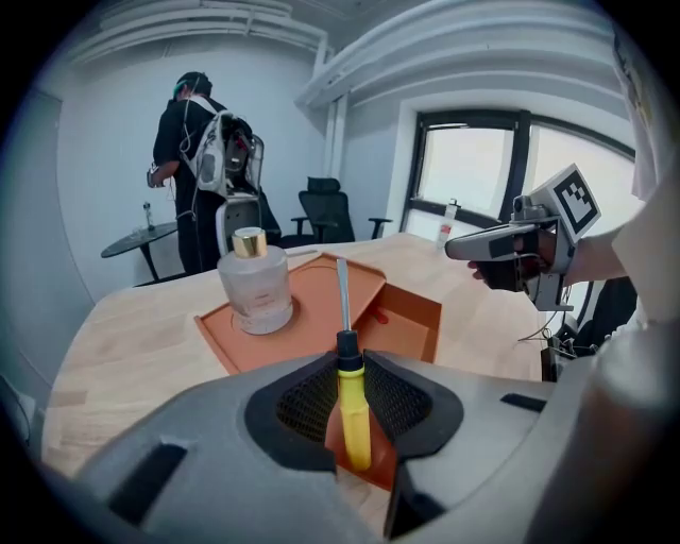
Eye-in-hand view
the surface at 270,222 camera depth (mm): 1493
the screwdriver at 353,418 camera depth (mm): 92
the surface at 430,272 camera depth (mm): 460
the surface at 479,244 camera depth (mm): 143
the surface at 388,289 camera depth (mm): 271
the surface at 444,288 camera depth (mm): 383
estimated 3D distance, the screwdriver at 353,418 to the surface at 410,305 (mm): 202
